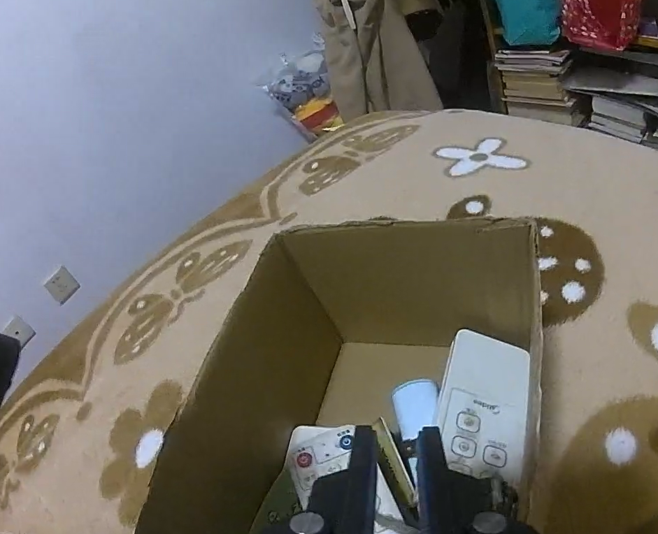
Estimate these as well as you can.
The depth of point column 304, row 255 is 248 mm.
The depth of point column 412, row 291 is 243 mm.
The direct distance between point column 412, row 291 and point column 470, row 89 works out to 1132 mm.
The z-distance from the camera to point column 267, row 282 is 233 mm.
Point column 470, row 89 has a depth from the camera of 1163 mm.
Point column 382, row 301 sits 258 mm from the camera.
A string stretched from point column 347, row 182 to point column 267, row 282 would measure 279 mm.
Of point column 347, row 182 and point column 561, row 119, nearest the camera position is point column 347, row 182.
